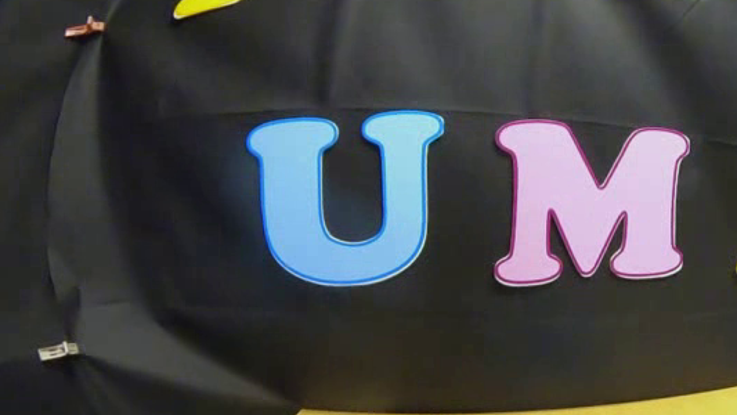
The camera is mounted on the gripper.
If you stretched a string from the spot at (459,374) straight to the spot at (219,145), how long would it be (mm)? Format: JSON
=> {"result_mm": 649}
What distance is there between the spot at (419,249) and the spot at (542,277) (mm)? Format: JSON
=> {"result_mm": 214}
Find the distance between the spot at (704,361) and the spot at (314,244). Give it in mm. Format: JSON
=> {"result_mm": 798}
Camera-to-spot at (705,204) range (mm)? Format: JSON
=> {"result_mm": 640}
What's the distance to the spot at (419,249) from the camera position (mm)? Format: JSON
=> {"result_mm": 730}
